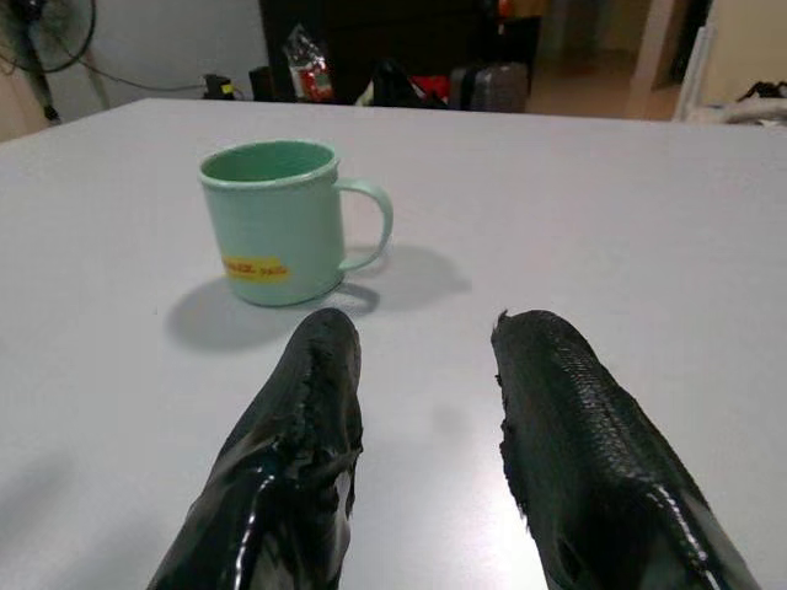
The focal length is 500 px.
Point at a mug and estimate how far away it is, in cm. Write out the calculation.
Position in the image: (271, 220)
Edge pixels: (217, 239), (384, 193)
Span in pixels = √((384 − 217)² + (239 − 193)²) = 173 px
Real span ≈ 9.4 cm
Depth = focal length × real span / span in pixels = 500 × 9.4 / 173 = 27.2 cm
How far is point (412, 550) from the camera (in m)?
0.170
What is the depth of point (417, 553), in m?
0.169
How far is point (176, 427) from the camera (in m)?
0.222
